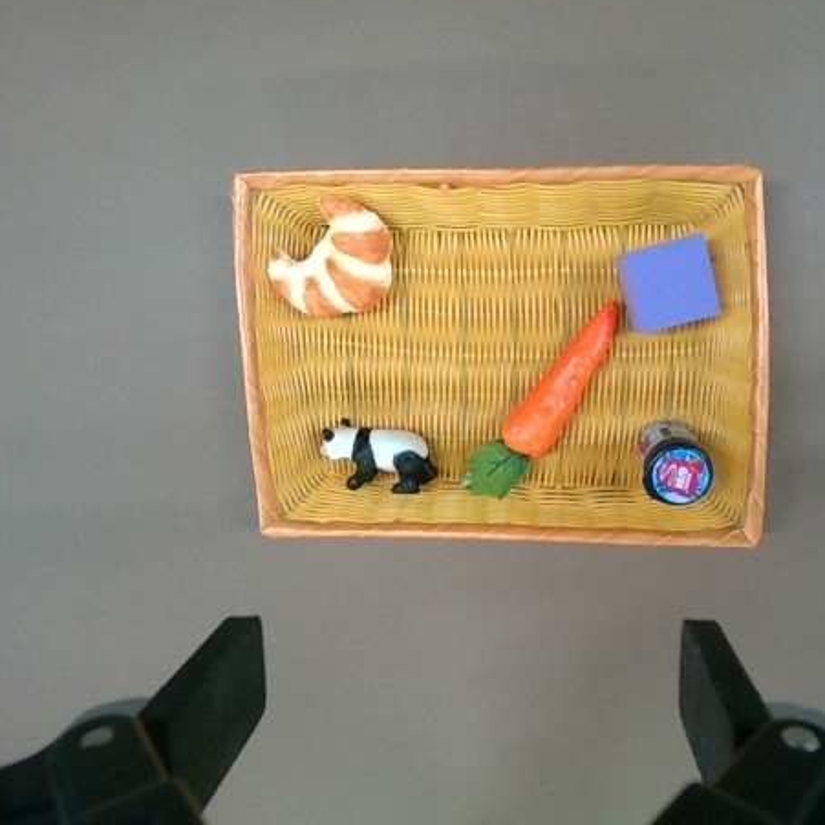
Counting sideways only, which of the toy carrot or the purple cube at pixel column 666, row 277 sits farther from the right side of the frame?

the toy carrot

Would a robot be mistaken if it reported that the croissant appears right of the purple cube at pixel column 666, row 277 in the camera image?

yes

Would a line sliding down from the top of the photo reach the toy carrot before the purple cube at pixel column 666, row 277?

no

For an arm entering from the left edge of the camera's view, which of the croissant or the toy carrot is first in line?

the croissant

